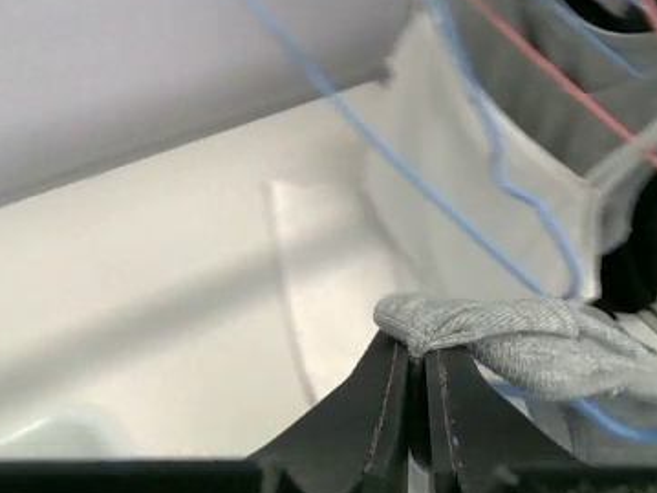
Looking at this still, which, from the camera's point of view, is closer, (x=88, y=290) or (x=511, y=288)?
(x=511, y=288)

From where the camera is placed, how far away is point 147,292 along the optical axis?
692 millimetres

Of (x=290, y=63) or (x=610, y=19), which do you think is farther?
(x=290, y=63)

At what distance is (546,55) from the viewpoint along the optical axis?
1.855 feet

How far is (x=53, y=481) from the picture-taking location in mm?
36

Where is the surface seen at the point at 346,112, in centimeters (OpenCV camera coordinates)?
(2.3, -16.0, 86.5)

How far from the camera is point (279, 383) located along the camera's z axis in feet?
2.097

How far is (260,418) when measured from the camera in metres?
0.617

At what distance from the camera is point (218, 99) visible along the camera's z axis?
0.862 meters

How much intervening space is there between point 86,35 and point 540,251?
0.473 m

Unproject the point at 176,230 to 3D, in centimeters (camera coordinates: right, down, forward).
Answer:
(-15.0, -1.6, 74.6)

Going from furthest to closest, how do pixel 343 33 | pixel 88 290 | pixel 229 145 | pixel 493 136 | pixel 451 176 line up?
pixel 343 33, pixel 229 145, pixel 88 290, pixel 451 176, pixel 493 136

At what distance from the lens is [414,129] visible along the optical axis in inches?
24.78

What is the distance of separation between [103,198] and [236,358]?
0.234 meters

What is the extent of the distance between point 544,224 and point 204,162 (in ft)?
1.372

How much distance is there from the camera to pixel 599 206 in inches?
19.20

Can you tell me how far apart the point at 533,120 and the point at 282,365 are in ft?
1.014
